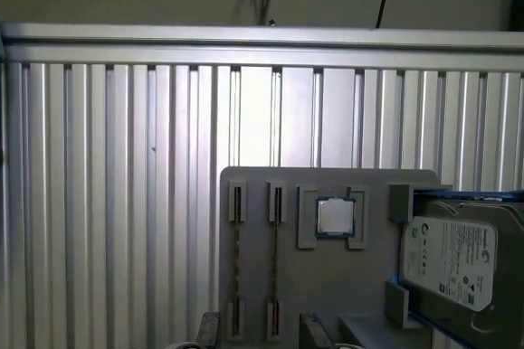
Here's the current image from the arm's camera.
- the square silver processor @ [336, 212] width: 3.3 cm.
